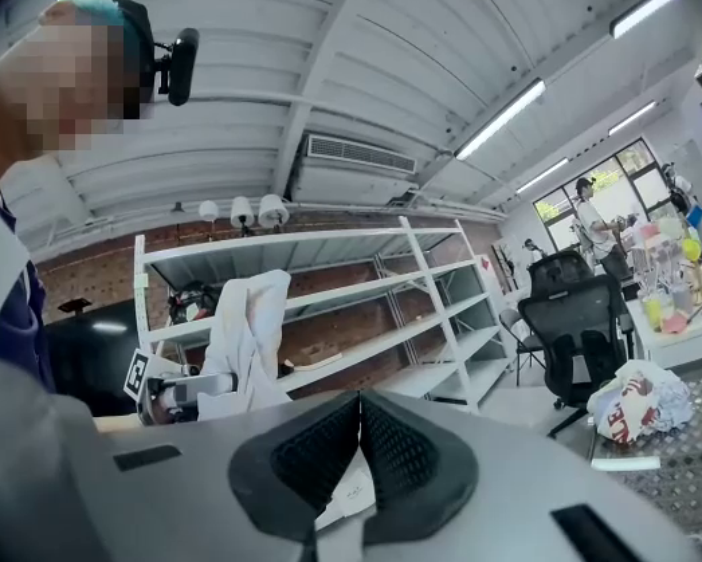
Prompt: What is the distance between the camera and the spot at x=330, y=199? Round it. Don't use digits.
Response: two hundred eight centimetres

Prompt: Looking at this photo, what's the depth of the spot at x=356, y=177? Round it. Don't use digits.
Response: one hundred eighty-six centimetres

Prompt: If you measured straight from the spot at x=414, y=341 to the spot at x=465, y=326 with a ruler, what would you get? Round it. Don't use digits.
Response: eighty-three centimetres

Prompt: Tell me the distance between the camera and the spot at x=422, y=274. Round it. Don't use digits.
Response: one hundred sixty-one centimetres

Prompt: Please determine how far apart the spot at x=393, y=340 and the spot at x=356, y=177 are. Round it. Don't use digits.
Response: one hundred fifty-four centimetres

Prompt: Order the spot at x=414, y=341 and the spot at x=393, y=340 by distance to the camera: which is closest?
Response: the spot at x=393, y=340

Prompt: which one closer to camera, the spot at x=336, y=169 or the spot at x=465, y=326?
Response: the spot at x=336, y=169

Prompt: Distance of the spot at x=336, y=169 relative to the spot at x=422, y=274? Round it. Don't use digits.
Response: one hundred twenty-one centimetres

